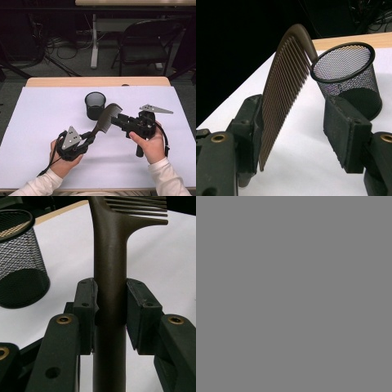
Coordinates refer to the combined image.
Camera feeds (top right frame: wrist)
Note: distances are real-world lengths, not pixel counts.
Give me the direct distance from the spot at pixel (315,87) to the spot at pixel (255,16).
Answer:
121.0cm
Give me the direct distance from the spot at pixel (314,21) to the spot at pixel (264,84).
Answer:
124.8cm
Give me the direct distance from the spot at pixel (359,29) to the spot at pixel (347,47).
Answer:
151.5cm
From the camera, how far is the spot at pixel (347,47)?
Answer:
28.1cm
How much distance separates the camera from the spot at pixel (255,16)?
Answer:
137.5cm
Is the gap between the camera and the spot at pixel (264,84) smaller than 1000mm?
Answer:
yes
